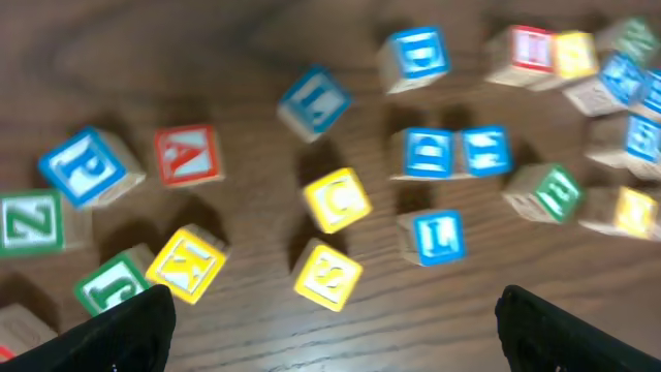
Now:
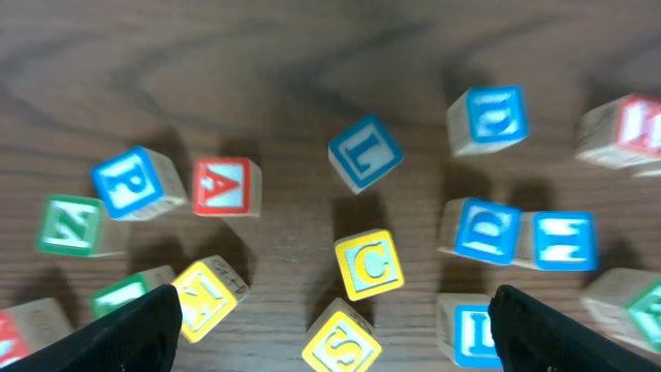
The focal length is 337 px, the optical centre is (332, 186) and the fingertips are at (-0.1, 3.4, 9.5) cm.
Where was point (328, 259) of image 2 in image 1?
[296, 206]
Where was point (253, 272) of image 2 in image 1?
[230, 232]
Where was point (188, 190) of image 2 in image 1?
[145, 166]
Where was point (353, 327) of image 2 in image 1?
[334, 255]
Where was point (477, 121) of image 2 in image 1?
[406, 59]
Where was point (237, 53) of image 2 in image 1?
[161, 21]
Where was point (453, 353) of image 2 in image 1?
[418, 257]
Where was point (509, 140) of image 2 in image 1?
[436, 72]
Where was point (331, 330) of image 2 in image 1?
[315, 262]
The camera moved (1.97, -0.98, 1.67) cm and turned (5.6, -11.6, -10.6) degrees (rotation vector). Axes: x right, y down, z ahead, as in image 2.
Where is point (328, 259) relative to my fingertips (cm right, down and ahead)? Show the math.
Same point in image 1: (296, 206)
Lens distortion: small
Without the rotation = (296, 206) rotated by (-5.6, 11.6, 10.6) degrees = (358, 238)
Shift in x = 358 - 328 = 30 px
Pixels from centre = 358 - 332 = 26 px
Depth = (focal length * move right - pixels from centre * move ahead) / shift = (337 * 1.97 - 26 * 1.67) / 30 = (663.89 - 43.42) / 30 = 620.47 / 30 = 20.7 cm
Right of the camera = (x - centre x) * depth / focal length = (328 - 332) * 20.7 / 337 = -0.2 cm
Down from the camera = (y - centre y) * depth / focal length = (259 - 186) * 20.7 / 337 = 4.5 cm
Offset = (right, down, depth) - fingertips = (-0.2, 4.5, 20.7) - (-0.1, 3.4, 9.5) = (-0.1, 1.1, 11.2) cm
Between the fingers? no
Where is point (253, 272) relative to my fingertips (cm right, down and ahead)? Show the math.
Same point in image 1: (230, 232)
Lens distortion: small
Without the rotation = (230, 232) rotated by (-5.6, 11.6, 10.6) degrees = (290, 250)
Shift in x = 290 - 253 = 37 px
Pixels from centre = 290 - 332 = -42 px
Depth = (focal length * move right - pixels from centre * move ahead) / shift = (337 * 1.97 - (-42) * 1.67) / 37 = (663.89 - (-70.14)) / 37 = 734.03 / 37 = 19.8 cm
Right of the camera = (x - centre x) * depth / focal length = (253 - 332) * 19.8 / 337 = -4.6 cm
Down from the camera = (y - centre y) * depth / focal length = (272 - 186) * 19.8 / 337 = 5.1 cm
Offset = (right, down, depth) - fingertips = (-4.6, 5.1, 19.8) - (-0.1, 3.4, 9.5) = (-4.5, 1.7, 10.3) cm
Between the fingers? no
